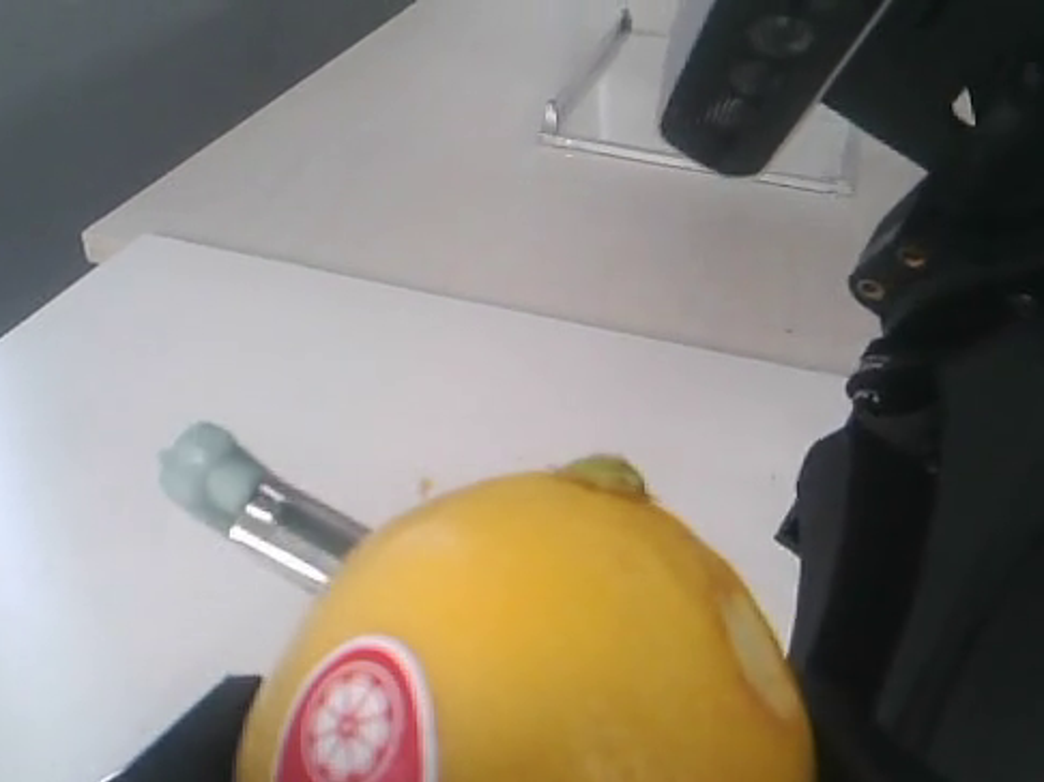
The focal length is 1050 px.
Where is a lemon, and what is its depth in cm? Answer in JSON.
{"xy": [535, 752], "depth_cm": 8.4}
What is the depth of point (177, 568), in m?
0.420
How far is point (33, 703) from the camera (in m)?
0.364
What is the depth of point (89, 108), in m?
0.768
